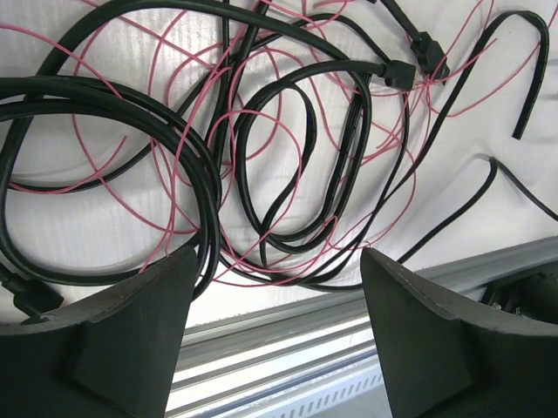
- Relative to the gripper, is the black plug near [427, 50] on the left?
- No.
- If the end effector travels 100 millimeters straight along where it's pointed, does it stop short of the black plug near [427, 50]?
- Yes.
